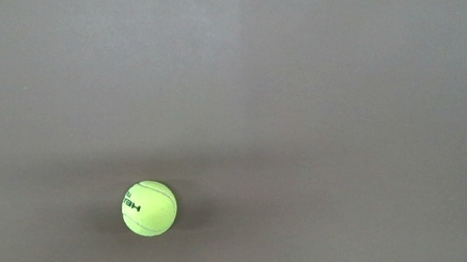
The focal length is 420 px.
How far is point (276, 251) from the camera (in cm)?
54.3
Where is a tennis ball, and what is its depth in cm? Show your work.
Pixel: (149, 204)
Endpoints: (122, 208), (176, 208)
Size in pixels = 176 − 122 = 54 px
Real size ≈ 6.3 cm
Distance from the camera = focal length × real size / size in pixels = 420 × 6.3 / 54 = 49.0 cm
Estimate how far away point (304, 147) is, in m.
0.529
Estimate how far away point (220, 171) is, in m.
0.531
